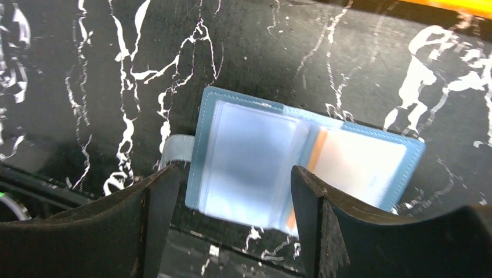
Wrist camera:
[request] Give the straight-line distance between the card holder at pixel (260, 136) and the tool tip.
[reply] about 4.4 centimeters
